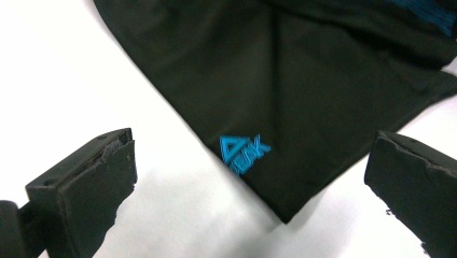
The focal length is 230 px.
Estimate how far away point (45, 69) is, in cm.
20.4
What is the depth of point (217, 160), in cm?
16.0
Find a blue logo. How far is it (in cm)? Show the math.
Location: (241, 151)
Endpoints: (224, 163), (250, 139)
Span in pixels = √((250 - 224)² + (163 - 139)²) = 35 px
Physical span ≈ 2.3 cm
Distance from the camera = focal length × physical span / span in pixels = 230 × 2.3 / 35 = 15.1 cm
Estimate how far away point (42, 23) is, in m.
0.239
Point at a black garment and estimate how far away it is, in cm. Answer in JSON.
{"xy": [306, 75], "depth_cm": 20.1}
